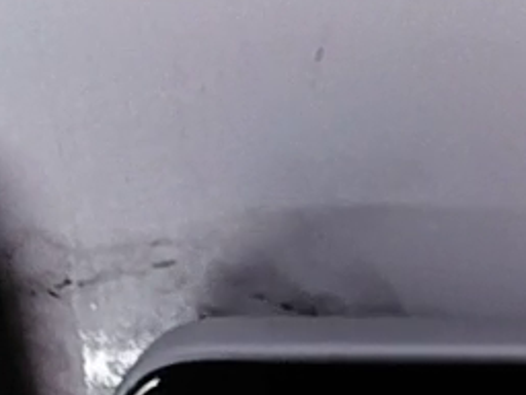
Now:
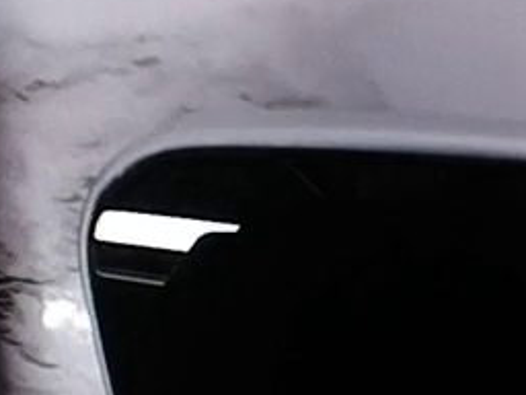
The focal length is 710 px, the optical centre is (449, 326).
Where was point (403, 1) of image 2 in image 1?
[402, 198]
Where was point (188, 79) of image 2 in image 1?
[204, 280]
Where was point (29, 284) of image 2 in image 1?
out of view
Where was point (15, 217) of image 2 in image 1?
out of view
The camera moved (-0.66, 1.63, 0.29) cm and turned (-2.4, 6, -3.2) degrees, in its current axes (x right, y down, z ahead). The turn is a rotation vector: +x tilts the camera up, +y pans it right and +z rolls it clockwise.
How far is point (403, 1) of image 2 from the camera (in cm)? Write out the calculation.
In image 1: (402, 198)
Lens distortion: too large to triangulate
Estimated depth ~ 6.5 cm
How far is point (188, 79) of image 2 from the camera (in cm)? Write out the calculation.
In image 1: (204, 280)
Lens distortion: too large to triangulate
Estimated depth ~ 6.8 cm
